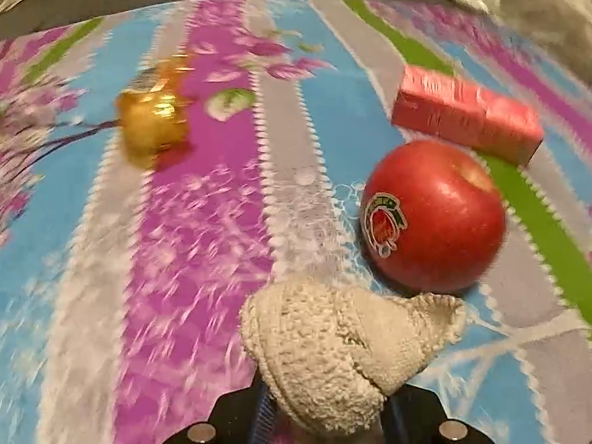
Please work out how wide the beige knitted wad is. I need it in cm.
4.8 cm
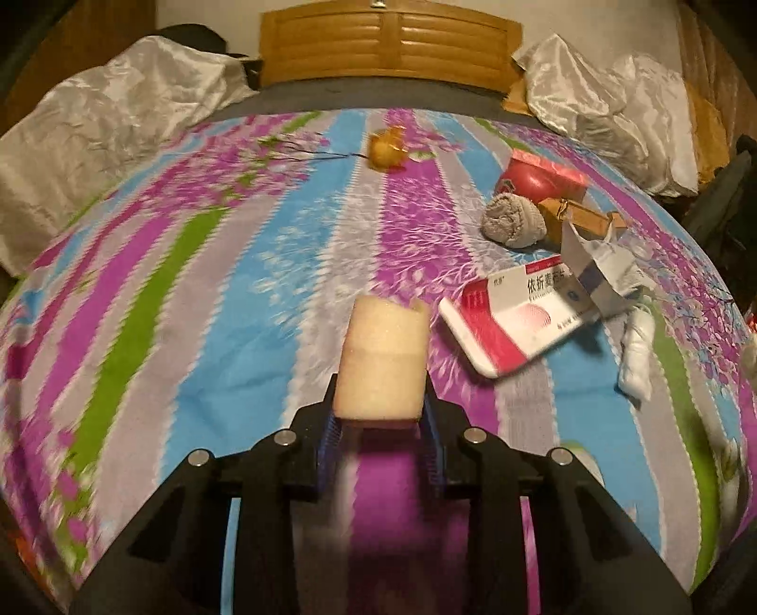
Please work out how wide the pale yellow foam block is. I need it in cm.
3.2 cm
